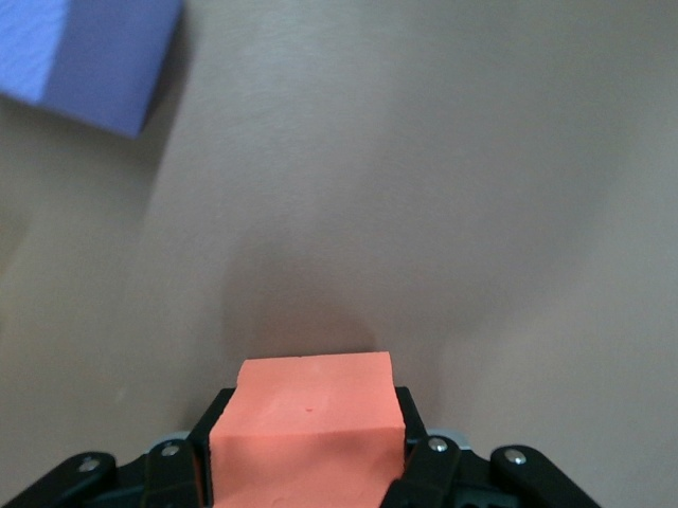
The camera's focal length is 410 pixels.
- distance the point at [420, 399] and the block at [309, 432]
- 8.1 centimeters
- Tell me if the block at [309, 432] is farther away than the point at [420, 399]. True or false?
- false
- Farther one, the point at [56, 83] or the point at [209, 257]?
- the point at [209, 257]
- When you look at this photo, can you tell me which of the two, the point at [45, 477] or the point at [446, 109], is positioned farther away from the camera that took it?
- the point at [446, 109]
- From the viewpoint of this shot, is the point at [207, 41] under 40 centimeters away? True or false?
- true
- What distance is the point at [590, 285] from the camera at?
- 18.0 centimeters
- How far apart, point to point, are the point at [590, 285] and the point at [446, 109]?
- 10.0 centimeters
- Tell me the distance between the point at [45, 477] and the point at [56, 83].
- 9.8 centimeters
